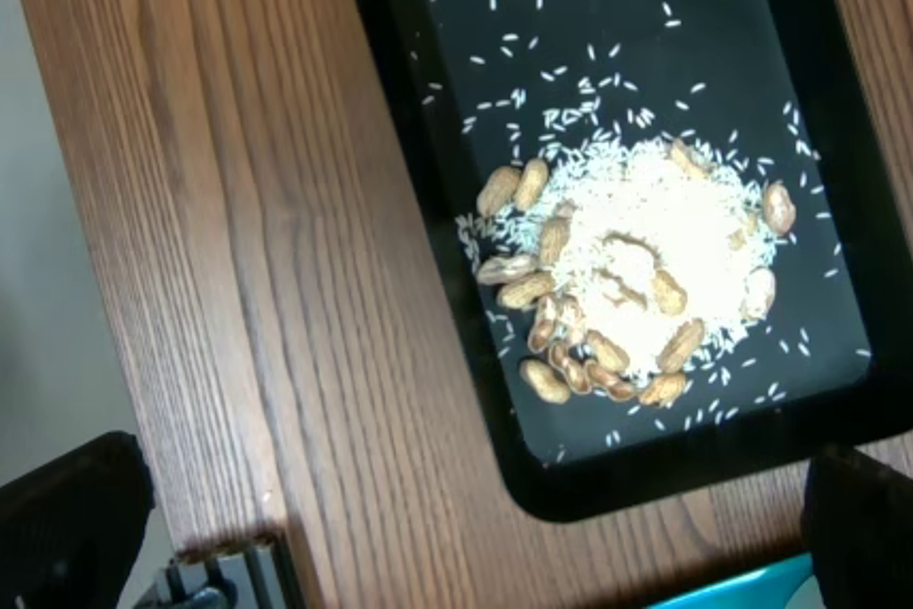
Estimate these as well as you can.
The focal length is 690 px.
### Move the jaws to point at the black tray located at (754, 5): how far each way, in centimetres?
Right: 12.6 cm, up: 2.5 cm

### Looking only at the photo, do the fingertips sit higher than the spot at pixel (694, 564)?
Yes

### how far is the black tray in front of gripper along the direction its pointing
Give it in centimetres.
25.7 cm

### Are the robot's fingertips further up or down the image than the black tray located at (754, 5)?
Down

